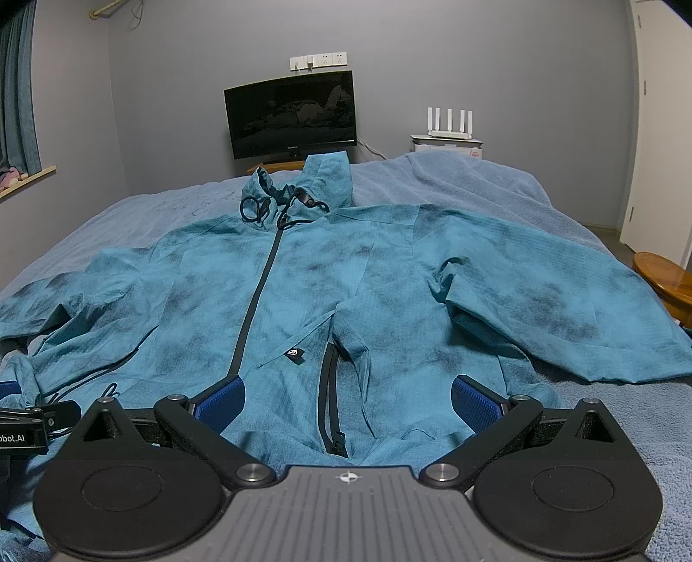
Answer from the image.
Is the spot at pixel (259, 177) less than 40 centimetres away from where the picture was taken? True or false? false
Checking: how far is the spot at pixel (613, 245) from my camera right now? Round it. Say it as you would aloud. two hundred eight centimetres
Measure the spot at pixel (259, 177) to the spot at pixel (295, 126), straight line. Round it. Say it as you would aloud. one hundred thirty-five centimetres
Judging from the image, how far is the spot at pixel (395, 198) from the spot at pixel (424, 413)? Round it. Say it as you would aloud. fifty-seven centimetres
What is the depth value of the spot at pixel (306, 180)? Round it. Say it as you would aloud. sixty-nine centimetres
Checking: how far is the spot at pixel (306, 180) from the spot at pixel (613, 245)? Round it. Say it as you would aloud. two hundred seventy-five centimetres
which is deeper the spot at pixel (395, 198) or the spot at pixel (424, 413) the spot at pixel (395, 198)
